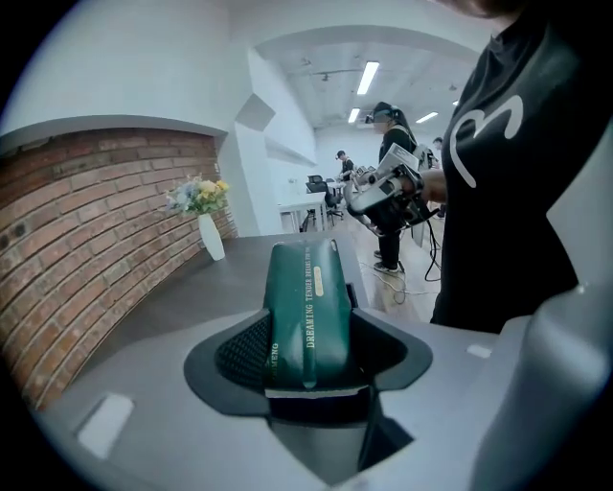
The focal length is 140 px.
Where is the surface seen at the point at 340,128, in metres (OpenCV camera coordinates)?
(1.069, -3.815, 3.991)

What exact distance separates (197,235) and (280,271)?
81.1cm

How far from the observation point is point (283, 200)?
69.00 inches

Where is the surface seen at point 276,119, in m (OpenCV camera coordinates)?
(-0.372, -1.448, 1.350)

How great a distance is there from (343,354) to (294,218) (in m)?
2.169

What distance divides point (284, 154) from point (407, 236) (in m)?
2.230

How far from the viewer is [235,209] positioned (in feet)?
3.042

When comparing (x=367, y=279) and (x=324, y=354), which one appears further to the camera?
(x=367, y=279)

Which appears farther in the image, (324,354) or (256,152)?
(256,152)

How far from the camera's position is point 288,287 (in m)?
0.097

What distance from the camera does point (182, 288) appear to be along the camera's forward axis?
1.338ft

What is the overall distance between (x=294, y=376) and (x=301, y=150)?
9.879 feet

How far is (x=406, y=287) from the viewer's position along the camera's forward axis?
1117mm

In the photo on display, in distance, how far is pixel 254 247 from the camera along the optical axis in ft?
2.098

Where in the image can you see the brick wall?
[85,239]

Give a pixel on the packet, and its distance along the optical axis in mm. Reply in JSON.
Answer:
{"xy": [307, 308], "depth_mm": 87}

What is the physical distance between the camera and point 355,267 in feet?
1.397

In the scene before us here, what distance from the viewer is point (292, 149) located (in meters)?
1.928

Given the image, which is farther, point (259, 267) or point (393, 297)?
point (393, 297)
